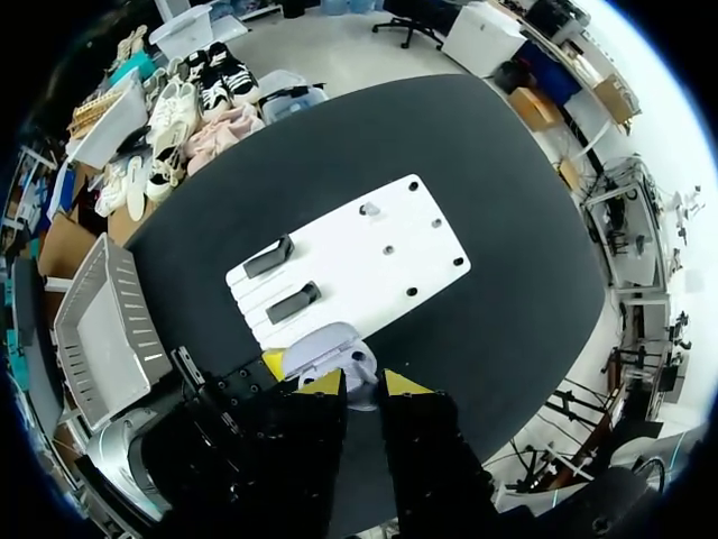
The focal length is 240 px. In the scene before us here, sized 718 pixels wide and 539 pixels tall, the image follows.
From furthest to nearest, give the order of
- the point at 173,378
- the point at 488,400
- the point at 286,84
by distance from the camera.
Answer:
the point at 286,84 > the point at 488,400 > the point at 173,378

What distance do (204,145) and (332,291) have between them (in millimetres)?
568

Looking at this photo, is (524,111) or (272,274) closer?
(272,274)

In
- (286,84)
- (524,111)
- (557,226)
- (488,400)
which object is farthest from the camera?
(524,111)

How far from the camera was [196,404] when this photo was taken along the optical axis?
11.6 cm

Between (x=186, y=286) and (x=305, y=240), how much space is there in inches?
7.53

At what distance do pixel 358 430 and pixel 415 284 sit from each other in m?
0.22

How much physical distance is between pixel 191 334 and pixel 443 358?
36.4 cm

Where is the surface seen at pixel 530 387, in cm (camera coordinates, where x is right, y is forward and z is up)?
(31.0, 32.9, -19.8)

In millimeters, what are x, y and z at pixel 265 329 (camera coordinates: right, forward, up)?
(-123, 274, -60)

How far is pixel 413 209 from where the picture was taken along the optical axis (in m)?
0.31

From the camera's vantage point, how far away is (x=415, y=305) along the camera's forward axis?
0.30 m

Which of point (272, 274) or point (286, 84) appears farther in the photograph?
point (286, 84)

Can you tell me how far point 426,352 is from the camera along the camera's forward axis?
12.06 inches

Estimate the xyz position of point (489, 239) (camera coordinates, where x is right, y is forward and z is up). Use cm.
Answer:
(19.6, 32.9, 6.6)

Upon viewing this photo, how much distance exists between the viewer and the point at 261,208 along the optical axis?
0.954 feet

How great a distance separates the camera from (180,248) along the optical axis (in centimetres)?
27.2

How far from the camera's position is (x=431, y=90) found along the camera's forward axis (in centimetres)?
34.1

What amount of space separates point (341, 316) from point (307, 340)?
0.551ft

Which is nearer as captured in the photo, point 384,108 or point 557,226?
point 384,108

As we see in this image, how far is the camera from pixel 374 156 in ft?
1.03

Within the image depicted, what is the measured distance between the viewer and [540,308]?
33.8cm

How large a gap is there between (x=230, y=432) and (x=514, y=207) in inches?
19.08
